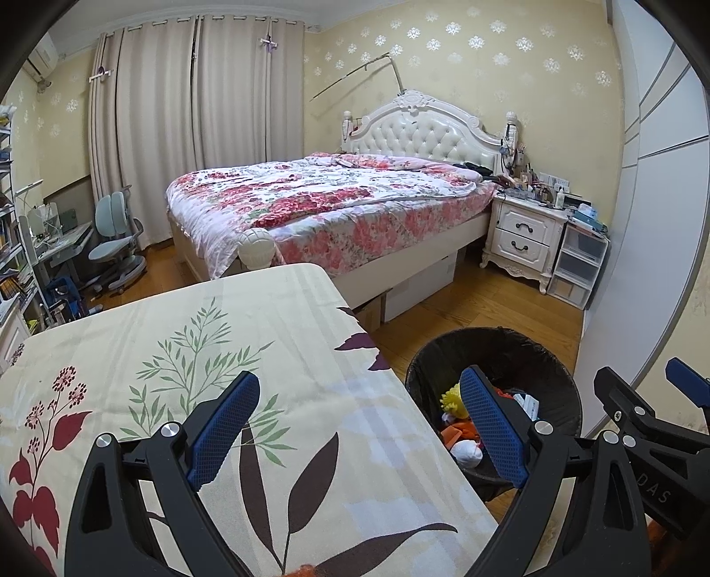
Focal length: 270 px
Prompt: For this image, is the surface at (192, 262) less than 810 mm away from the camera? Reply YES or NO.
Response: NO.

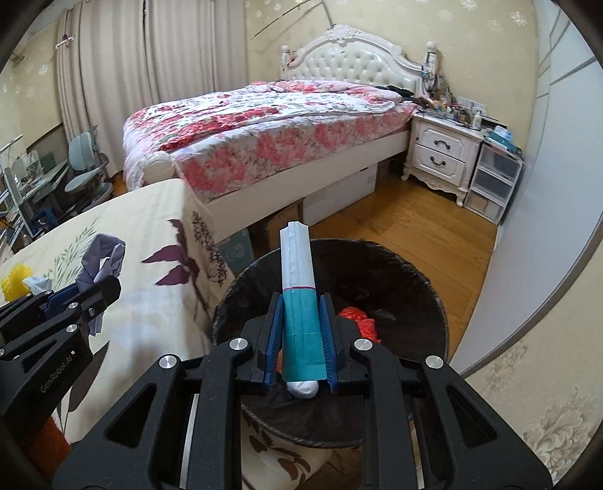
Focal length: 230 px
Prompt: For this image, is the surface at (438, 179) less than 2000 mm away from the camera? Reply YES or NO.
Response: YES.

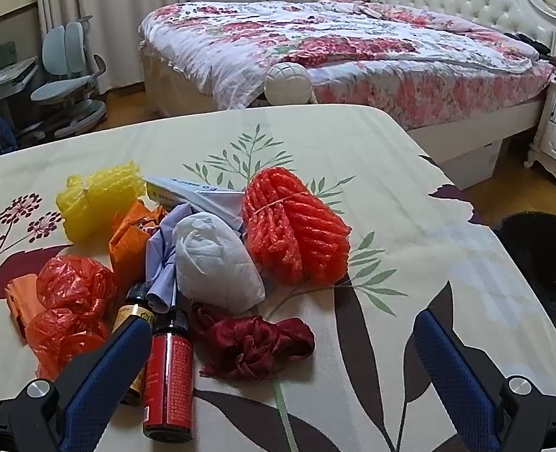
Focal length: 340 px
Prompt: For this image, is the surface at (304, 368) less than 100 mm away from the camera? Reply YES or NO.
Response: NO.

